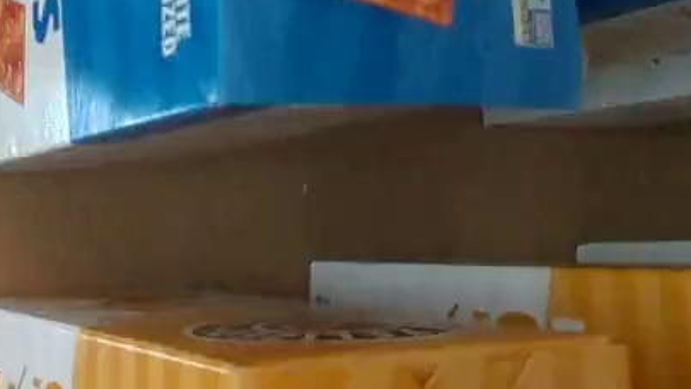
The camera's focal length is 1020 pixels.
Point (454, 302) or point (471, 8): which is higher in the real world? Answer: point (471, 8)
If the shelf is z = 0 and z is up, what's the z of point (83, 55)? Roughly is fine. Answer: 0.15m
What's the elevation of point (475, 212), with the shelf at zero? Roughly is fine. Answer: 0.00m
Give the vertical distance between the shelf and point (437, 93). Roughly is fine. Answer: 0.22m
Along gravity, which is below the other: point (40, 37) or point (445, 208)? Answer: point (445, 208)
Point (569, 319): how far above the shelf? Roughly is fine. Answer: 0.14m
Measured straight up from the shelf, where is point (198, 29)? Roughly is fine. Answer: 0.20m
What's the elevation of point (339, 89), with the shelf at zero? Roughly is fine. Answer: 0.22m
